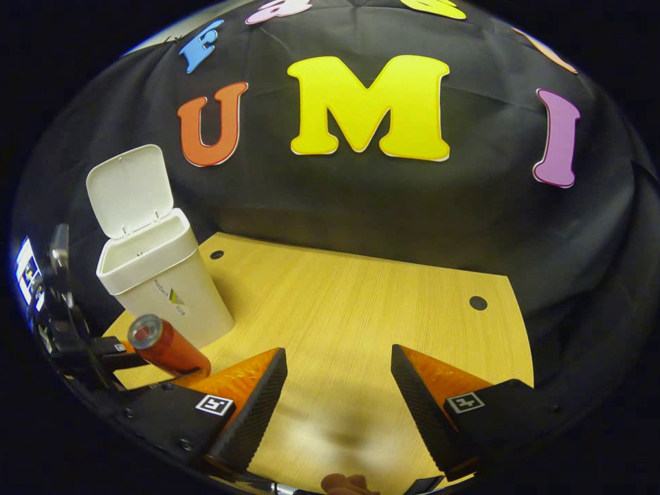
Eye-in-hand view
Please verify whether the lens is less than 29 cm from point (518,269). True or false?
False
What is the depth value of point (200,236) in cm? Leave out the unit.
84.7
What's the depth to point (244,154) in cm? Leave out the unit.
53.0
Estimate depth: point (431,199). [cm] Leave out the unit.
45.8
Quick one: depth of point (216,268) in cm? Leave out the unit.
64.7
